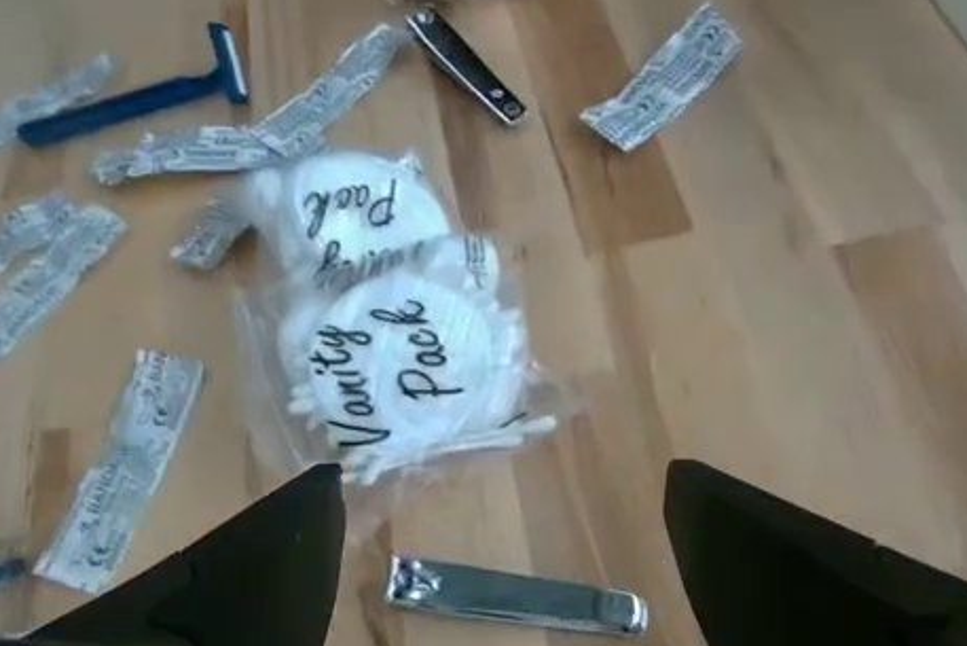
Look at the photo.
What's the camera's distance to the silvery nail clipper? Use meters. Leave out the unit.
0.207
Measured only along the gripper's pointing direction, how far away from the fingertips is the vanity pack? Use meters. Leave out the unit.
0.106
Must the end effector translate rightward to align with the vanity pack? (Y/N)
N
